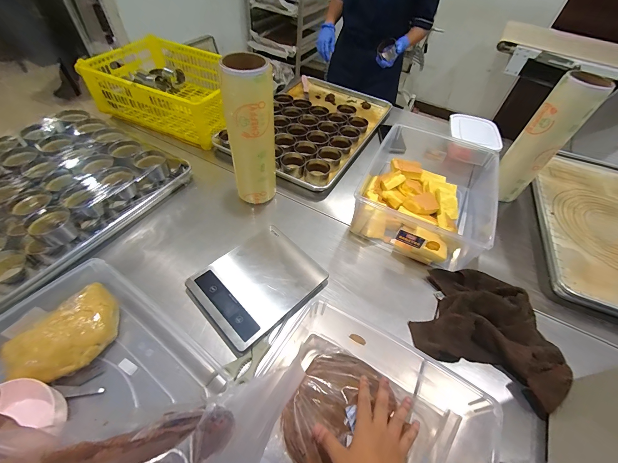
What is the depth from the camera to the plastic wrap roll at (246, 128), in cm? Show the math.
Edge pixels: (244, 52), (255, 204)
Physical span across the line of sight ≈ 33.8 cm
Span in the image = √((255 − 244)² + (204 − 52)²) = 152 px
Focal length ≈ 280 px
Depth = focal length × physical span / span in the image = 280 × 33.8 / 152 = 62.3 cm
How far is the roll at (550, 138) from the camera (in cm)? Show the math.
Edge pixels: (609, 79), (498, 201)
Physical span across the line of sight ≈ 41.0 cm
Span in the image = √((609 − 498)² + (201 − 79)²) = 165 px
Depth = focal length × physical span / span in the image = 280 × 41.0 / 165 = 69.6 cm
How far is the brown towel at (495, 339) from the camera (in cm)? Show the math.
Edge pixels: (409, 321), (560, 405)
Physical span across the line of sight ≈ 32.2 cm
Span in the image = √((560 − 409)² + (405 − 321)²) = 173 px
Depth = focal length × physical span / span in the image = 280 × 32.2 / 173 = 52.1 cm
